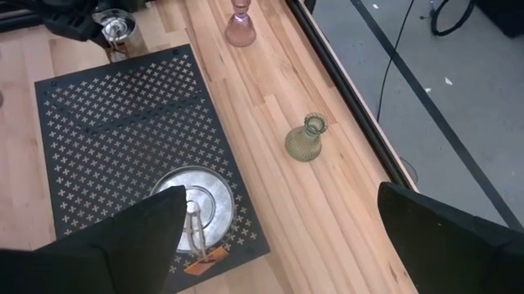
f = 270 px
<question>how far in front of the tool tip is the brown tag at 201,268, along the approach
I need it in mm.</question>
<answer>86</answer>
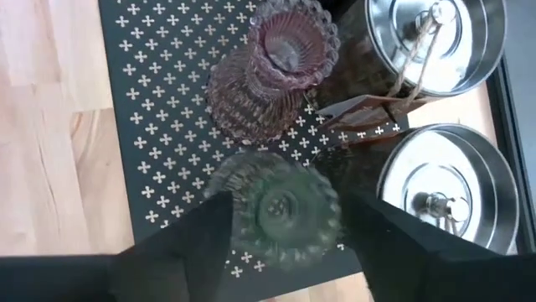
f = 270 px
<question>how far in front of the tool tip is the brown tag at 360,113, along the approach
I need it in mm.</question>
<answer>42</answer>
